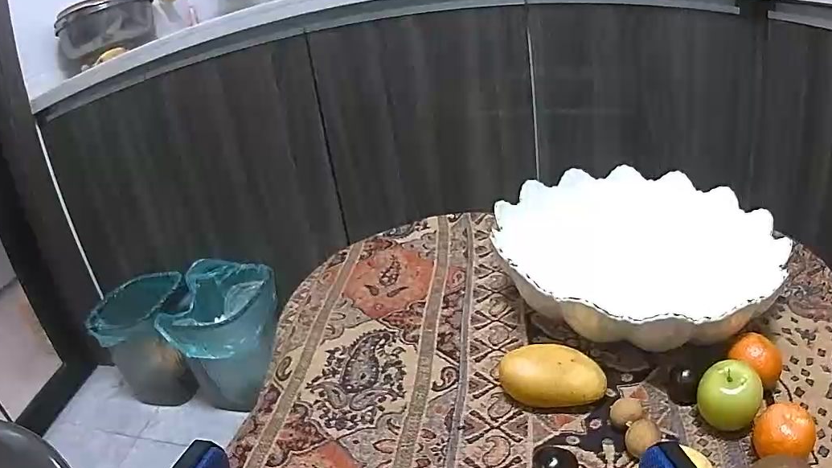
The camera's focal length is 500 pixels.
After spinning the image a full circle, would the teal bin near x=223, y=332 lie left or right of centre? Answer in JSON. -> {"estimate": "left"}
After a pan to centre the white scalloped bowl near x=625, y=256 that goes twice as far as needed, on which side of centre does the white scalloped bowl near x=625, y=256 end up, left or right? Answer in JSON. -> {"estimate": "left"}
